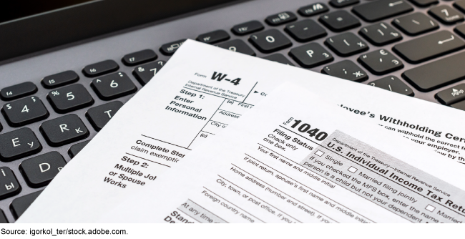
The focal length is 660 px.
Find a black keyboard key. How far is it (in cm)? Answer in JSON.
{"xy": [64, 130], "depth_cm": 23.3}
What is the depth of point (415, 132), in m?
0.231
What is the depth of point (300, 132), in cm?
23.0
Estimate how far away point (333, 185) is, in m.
0.213
